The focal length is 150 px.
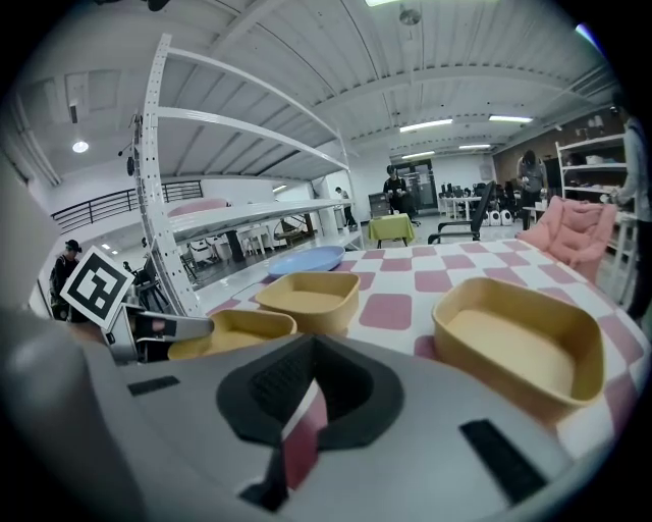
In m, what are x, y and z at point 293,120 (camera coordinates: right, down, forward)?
(-0.223, -1.286, 1.117)

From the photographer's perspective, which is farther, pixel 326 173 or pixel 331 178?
pixel 331 178

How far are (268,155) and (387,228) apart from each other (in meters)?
2.005

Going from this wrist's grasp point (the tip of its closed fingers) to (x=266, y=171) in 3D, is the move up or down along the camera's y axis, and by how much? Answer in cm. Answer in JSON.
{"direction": "up", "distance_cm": 85.7}

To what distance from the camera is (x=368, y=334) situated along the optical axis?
17.4 cm

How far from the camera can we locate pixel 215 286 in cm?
83.9

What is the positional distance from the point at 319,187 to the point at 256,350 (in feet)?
7.326

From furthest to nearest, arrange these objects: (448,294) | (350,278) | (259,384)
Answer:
1. (350,278)
2. (448,294)
3. (259,384)

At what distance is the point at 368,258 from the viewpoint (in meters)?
0.436

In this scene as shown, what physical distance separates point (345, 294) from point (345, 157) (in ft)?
6.654

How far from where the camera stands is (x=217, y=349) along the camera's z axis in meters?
0.180

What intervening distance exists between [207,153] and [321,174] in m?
1.414

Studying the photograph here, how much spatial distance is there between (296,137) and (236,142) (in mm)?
1060

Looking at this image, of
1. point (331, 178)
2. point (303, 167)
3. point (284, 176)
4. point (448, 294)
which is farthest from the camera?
point (331, 178)

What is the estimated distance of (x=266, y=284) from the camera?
1.384 feet

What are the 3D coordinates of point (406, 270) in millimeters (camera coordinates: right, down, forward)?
(190, 21, 304)

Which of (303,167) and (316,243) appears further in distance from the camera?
(316,243)

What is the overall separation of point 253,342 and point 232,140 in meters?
0.957

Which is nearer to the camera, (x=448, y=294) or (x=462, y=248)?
(x=448, y=294)

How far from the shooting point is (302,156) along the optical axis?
1106 millimetres

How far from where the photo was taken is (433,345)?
0.129 m

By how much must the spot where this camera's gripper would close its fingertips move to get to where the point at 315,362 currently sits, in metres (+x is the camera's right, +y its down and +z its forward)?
(0.005, 0.018, -0.010)

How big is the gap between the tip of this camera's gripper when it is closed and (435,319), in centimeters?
11.2

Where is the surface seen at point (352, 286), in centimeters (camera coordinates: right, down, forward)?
(5.8, 4.4, 25.1)

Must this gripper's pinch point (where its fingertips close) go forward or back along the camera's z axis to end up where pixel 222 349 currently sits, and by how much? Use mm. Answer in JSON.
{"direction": "forward", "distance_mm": 75}

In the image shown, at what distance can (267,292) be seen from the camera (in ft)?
0.909

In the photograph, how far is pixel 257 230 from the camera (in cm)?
393.4
